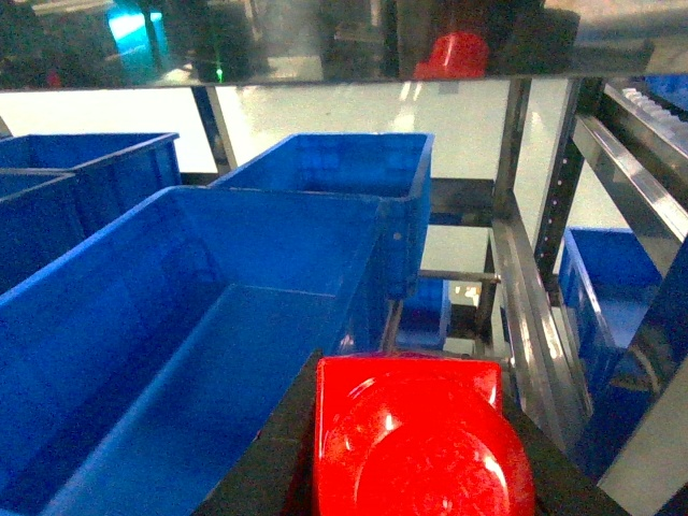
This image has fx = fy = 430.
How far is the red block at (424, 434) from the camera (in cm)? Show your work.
Real span ≈ 3.0 cm
Endpoints: (315, 434), (516, 434)
Apparent span = 516 − 315 = 201 px
Distance = focal length × real span / apparent span = 430 × 3.0 / 201 = 6.4 cm
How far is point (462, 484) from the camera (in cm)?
6.0
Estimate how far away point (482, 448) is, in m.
0.062
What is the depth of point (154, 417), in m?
0.476
